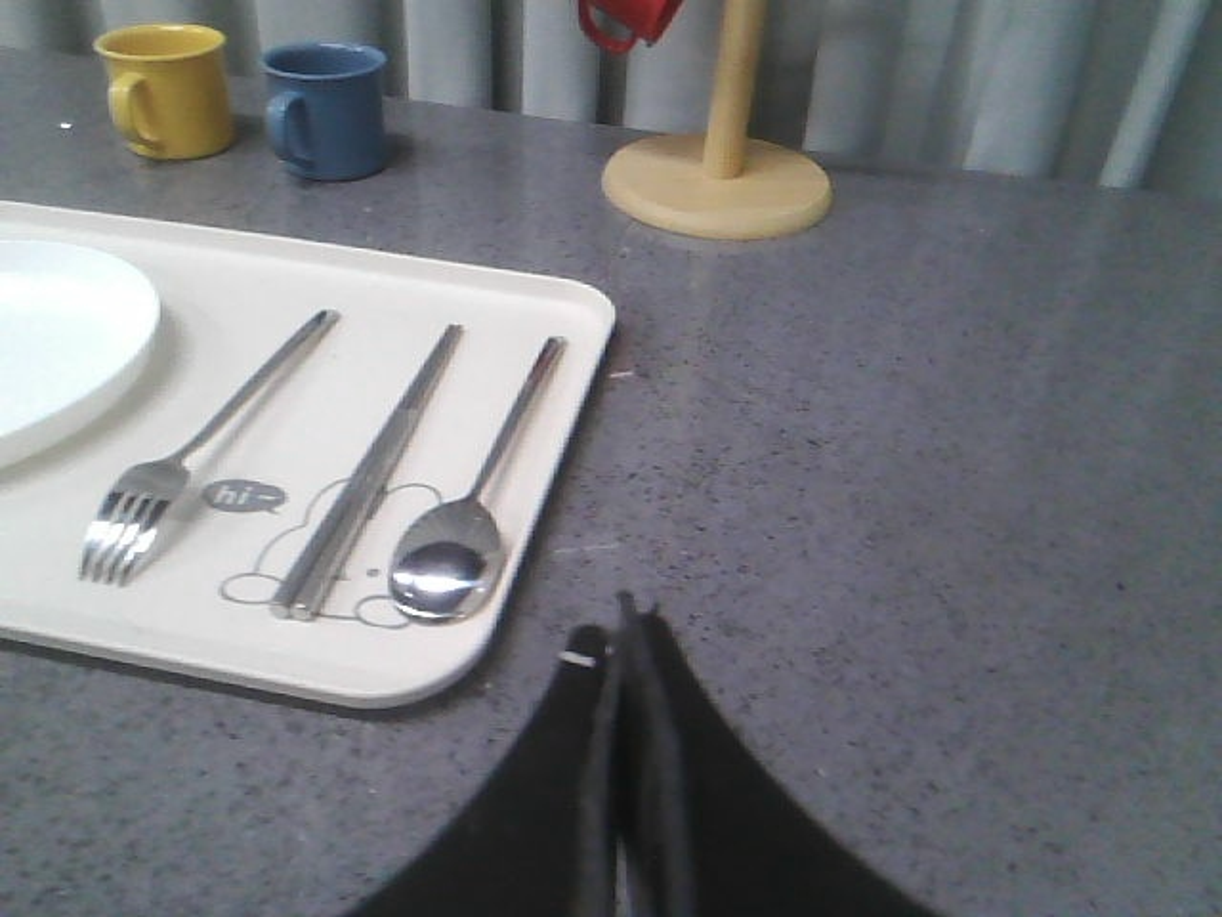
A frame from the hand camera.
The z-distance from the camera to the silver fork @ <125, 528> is 13 inches.
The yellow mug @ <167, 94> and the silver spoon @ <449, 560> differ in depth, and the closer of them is the silver spoon.
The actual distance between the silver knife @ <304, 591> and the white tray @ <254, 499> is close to 2 inches.
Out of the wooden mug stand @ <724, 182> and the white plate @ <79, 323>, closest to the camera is the white plate.
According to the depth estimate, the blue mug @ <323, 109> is 23 inches from the camera.
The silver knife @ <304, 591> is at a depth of 12 inches.
